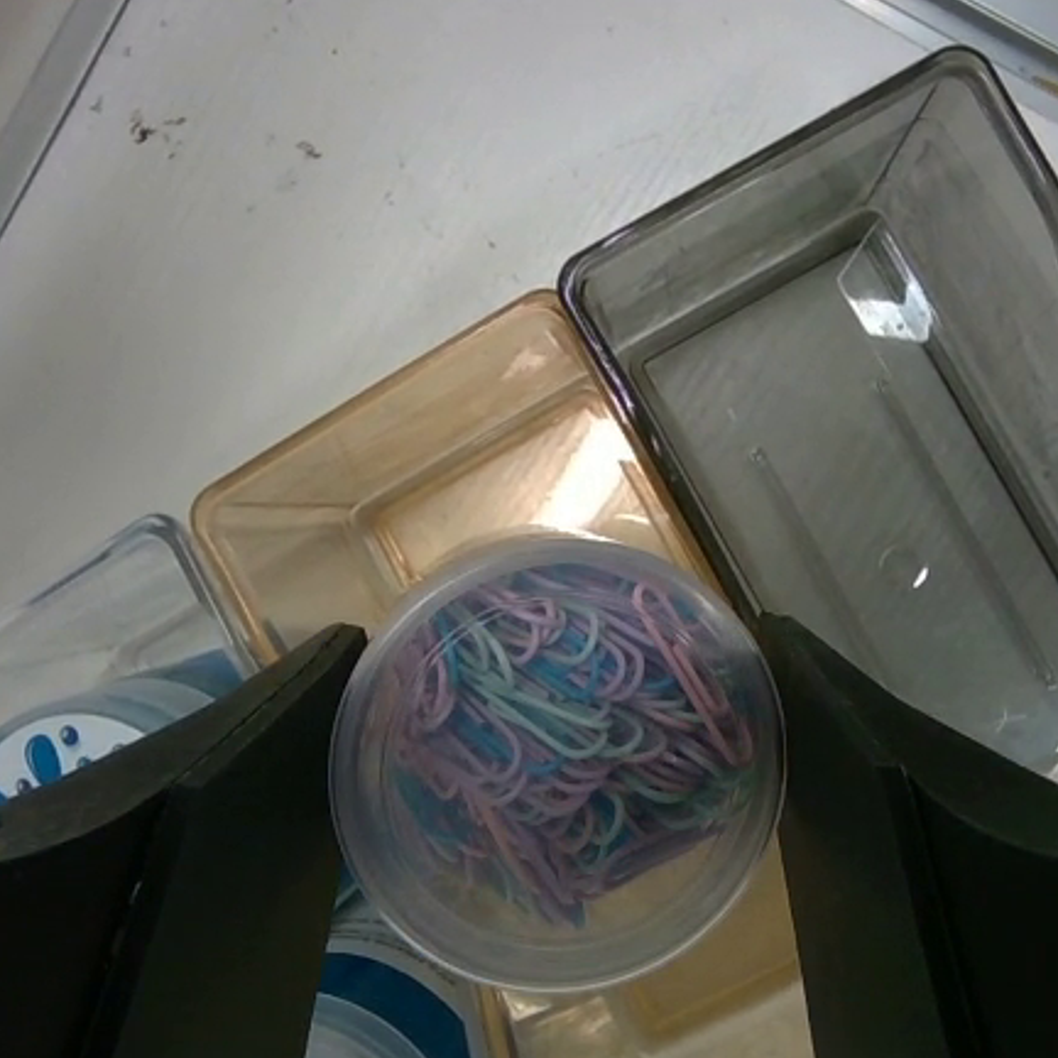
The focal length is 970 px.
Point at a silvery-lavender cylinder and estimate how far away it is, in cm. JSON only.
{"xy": [559, 757], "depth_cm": 12.1}
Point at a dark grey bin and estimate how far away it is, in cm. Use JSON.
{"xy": [890, 439], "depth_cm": 22.0}
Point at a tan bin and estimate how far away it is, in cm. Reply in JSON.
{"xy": [388, 500], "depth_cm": 23.6}
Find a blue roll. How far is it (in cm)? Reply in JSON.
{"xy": [57, 745], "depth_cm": 16.8}
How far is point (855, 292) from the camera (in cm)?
22.0
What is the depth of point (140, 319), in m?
0.247
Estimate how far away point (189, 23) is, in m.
0.244
